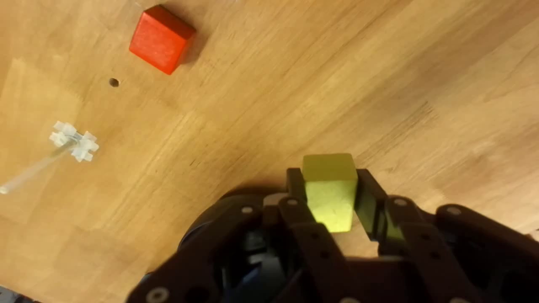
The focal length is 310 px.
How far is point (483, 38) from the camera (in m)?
0.241
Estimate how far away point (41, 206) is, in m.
0.416
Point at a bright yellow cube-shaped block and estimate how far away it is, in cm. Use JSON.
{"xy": [330, 175], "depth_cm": 15.3}
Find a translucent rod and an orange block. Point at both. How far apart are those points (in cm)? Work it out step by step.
Translucent rod: pixel (30, 171), depth ≈ 28.5 cm
Orange block: pixel (163, 35), depth ≈ 23.8 cm
Gap in the image plane ≈ 17.6 cm
Depth gap = 28.5 − 23.8 = 4.7 cm
Distance = √(gap in the image plane² + depth gap²) = √(17.6² + 4.7²) = 18.2 cm
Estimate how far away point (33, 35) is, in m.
0.279
